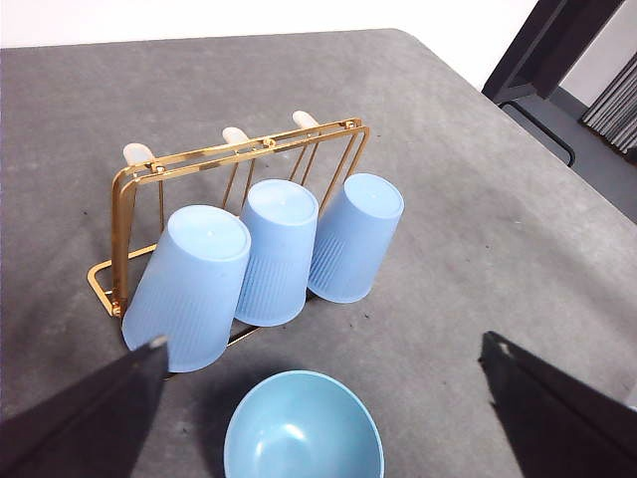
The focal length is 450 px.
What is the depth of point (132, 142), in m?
0.547
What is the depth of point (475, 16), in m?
1.262
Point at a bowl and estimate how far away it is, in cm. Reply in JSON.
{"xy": [300, 425], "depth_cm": 38.1}
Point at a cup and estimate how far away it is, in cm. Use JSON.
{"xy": [184, 301], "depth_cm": 30.7}
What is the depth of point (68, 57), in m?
0.604
